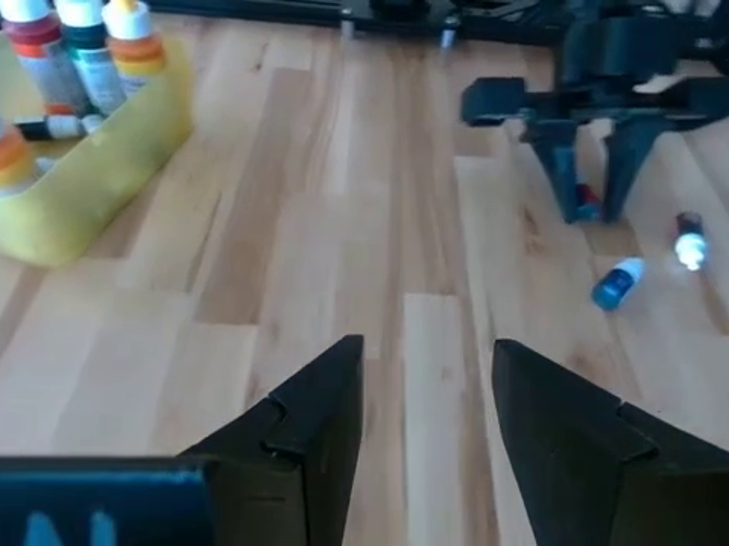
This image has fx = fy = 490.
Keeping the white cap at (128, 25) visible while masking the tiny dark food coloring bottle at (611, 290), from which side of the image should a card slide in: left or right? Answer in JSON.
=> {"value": "right"}
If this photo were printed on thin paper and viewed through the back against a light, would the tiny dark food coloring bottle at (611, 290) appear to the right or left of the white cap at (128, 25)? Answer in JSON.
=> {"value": "left"}
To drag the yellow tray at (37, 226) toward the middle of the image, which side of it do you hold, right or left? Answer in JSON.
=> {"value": "right"}
